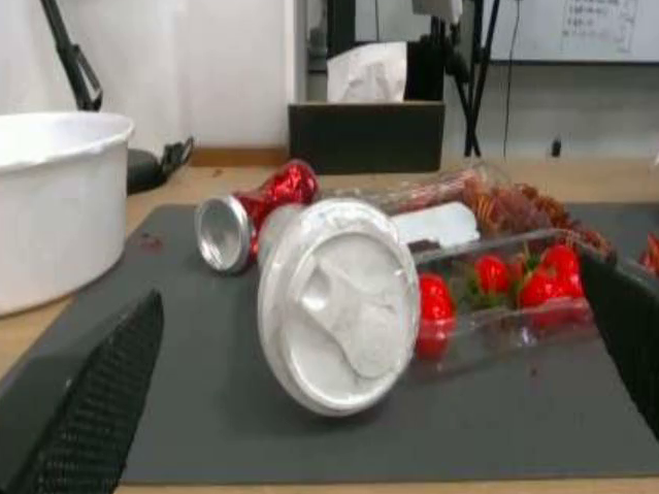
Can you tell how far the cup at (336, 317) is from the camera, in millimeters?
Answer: The camera depth at the cup at (336, 317) is 264 mm.
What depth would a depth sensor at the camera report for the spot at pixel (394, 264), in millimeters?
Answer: Looking through the camera, the spot at pixel (394, 264) is about 274 mm away.
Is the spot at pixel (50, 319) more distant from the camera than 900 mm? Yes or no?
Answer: No.
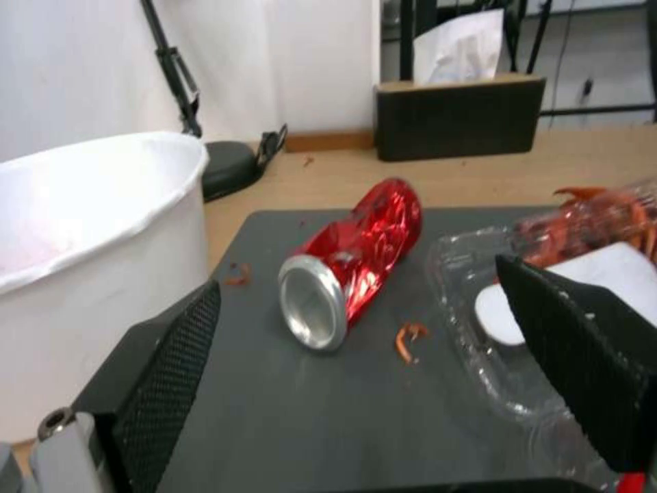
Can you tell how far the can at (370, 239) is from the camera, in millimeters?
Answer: The camera depth at the can at (370, 239) is 294 mm.
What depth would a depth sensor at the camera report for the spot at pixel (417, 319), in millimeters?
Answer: Looking through the camera, the spot at pixel (417, 319) is about 284 mm away.
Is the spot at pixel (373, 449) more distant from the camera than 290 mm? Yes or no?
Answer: No.
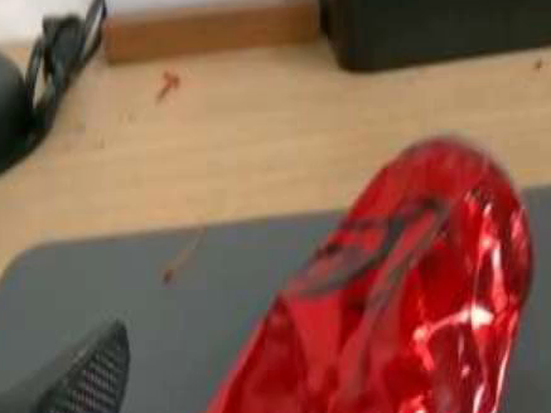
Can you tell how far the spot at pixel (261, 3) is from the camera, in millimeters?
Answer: The camera depth at the spot at pixel (261, 3) is 485 mm.
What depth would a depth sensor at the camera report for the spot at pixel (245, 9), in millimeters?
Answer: Looking through the camera, the spot at pixel (245, 9) is about 484 mm away.
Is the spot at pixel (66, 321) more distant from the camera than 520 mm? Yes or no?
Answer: No.
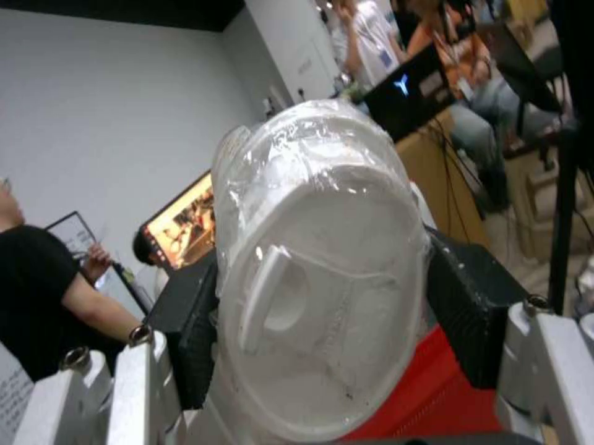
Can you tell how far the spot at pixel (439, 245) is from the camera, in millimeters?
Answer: The camera depth at the spot at pixel (439, 245) is 115 mm.
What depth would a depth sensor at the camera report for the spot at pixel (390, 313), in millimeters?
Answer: Looking through the camera, the spot at pixel (390, 313) is about 113 mm away.
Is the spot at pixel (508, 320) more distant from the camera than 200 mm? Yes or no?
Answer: No.
